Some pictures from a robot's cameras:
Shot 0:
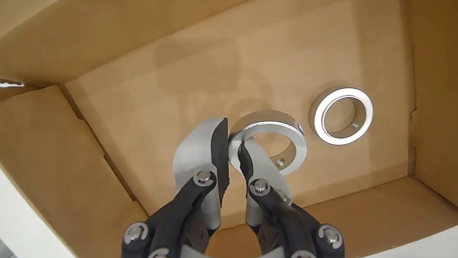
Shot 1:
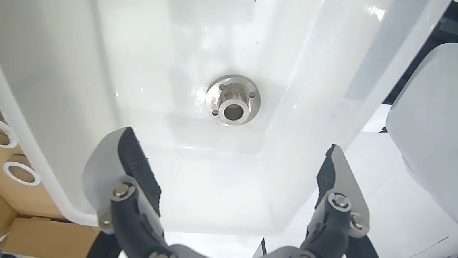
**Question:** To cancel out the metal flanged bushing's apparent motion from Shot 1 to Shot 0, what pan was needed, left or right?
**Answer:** right

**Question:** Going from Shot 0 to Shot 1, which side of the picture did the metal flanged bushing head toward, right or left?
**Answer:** left

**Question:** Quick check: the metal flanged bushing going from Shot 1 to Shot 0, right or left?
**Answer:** right

